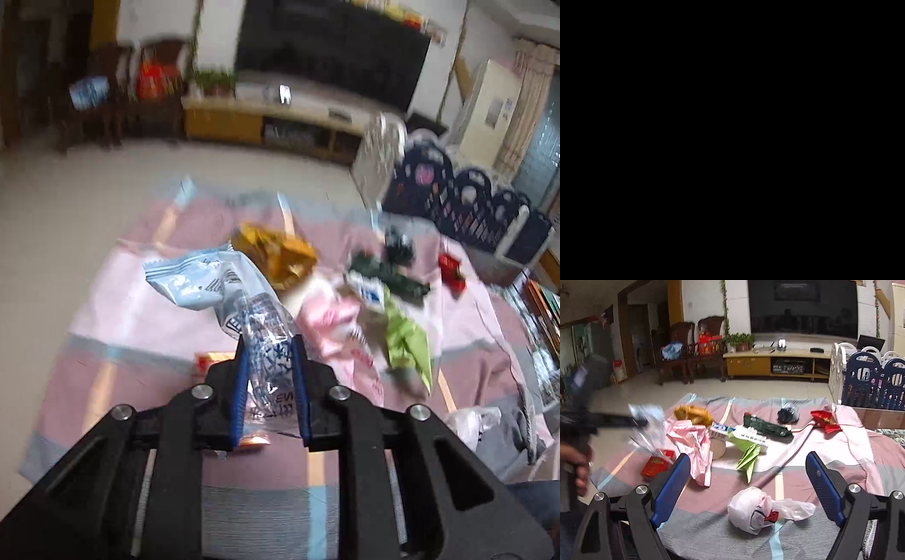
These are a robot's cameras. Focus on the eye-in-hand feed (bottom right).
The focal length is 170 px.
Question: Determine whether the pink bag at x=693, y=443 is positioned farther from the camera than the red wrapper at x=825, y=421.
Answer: Nope.

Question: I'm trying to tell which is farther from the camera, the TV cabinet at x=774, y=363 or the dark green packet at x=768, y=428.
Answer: TV cabinet

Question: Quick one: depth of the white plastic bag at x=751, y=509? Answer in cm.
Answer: 20.8

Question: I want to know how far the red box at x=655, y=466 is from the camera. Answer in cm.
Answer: 34.9

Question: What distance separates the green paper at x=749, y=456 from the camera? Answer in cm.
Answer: 34.1

